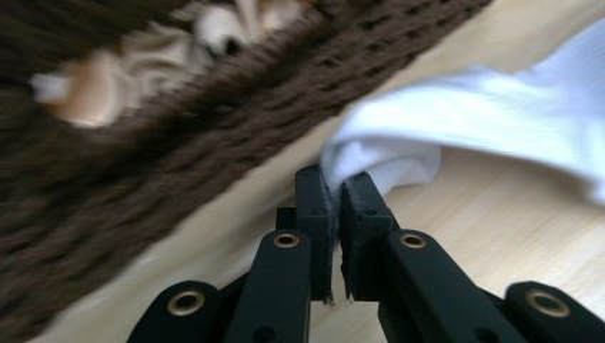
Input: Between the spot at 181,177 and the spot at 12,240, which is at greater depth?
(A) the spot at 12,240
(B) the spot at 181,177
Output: (B) the spot at 181,177
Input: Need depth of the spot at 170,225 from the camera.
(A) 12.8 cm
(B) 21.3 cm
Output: (A) 12.8 cm
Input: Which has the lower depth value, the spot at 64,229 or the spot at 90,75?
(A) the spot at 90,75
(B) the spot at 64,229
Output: (A) the spot at 90,75
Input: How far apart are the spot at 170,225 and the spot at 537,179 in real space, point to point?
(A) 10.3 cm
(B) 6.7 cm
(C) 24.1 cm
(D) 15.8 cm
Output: (D) 15.8 cm
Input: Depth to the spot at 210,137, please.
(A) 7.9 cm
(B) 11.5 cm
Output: (B) 11.5 cm
